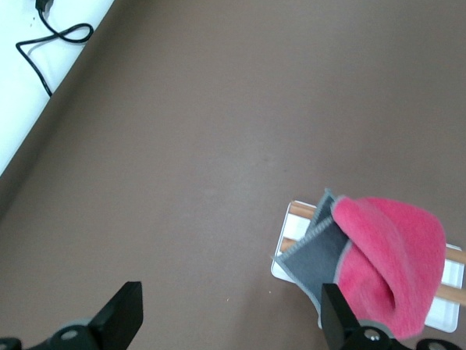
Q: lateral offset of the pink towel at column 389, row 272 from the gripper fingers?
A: From here, 11.3 cm to the right.
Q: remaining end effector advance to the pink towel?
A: 6.0 cm or so.
